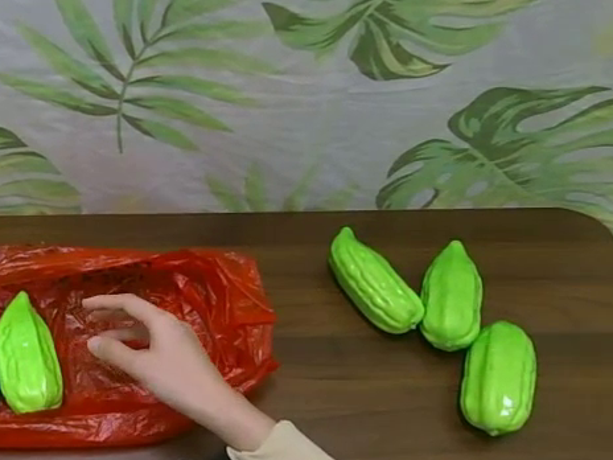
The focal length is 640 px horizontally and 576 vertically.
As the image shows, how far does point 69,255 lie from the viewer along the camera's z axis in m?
0.558

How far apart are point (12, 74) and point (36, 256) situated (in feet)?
0.599

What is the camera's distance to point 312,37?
20.43 inches

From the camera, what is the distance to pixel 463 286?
63.8cm

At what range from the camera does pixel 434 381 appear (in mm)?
609

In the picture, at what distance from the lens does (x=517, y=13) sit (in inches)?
22.19

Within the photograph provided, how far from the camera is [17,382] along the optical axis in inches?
18.52

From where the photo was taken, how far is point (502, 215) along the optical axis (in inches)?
32.24

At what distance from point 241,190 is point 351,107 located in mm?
147

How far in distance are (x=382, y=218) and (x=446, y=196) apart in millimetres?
71

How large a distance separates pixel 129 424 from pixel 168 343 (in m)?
0.098

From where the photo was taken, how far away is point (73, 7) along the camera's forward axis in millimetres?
450

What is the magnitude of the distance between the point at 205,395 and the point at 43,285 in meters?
0.242

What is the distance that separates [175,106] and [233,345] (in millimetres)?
236

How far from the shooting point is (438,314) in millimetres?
617

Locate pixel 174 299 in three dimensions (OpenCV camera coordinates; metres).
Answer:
(-0.126, 0.075, 0.605)

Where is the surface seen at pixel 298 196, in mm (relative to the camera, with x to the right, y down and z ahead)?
(-11, -40, 702)

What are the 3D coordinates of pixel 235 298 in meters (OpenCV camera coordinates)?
(-0.060, 0.065, 0.542)
